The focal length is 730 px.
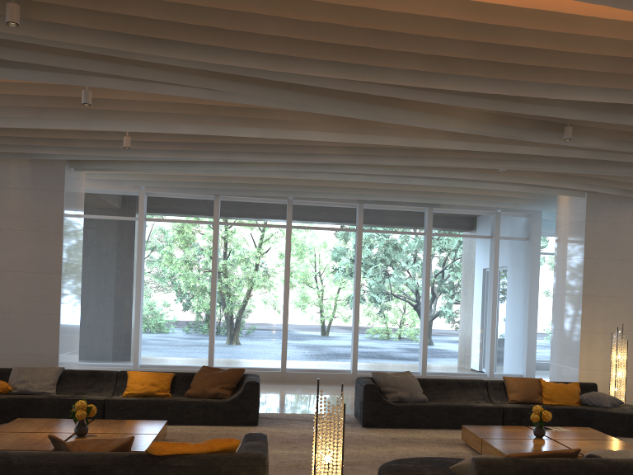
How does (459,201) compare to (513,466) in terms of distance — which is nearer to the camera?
(513,466)

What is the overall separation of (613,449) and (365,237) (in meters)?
7.80

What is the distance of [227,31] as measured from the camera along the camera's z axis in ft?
19.1

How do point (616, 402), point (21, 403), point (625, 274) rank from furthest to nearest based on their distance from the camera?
1. point (625, 274)
2. point (616, 402)
3. point (21, 403)

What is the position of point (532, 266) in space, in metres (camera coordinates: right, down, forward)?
(4.34, 0.58, 14.44)

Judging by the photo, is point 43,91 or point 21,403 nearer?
point 43,91

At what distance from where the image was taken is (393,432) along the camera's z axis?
8982mm

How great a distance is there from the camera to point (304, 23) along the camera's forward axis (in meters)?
5.78

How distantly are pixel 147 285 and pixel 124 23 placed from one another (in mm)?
8967

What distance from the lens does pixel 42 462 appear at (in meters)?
4.81

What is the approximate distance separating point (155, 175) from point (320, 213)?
316cm

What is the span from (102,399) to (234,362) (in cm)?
516

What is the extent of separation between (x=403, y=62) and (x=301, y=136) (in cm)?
272

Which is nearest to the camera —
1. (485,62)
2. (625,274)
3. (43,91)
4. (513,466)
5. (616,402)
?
(513,466)

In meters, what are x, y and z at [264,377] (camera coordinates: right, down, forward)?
(-1.00, 2.67, 13.88)

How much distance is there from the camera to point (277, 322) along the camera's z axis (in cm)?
1420

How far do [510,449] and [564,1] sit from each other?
13.7ft

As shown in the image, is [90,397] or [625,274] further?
[625,274]

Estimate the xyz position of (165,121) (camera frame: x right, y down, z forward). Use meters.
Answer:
(-1.70, -1.29, 8.53)

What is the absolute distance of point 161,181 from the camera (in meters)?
13.8

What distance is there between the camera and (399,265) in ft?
47.4

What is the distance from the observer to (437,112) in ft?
24.5

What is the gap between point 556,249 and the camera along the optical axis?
43.2ft
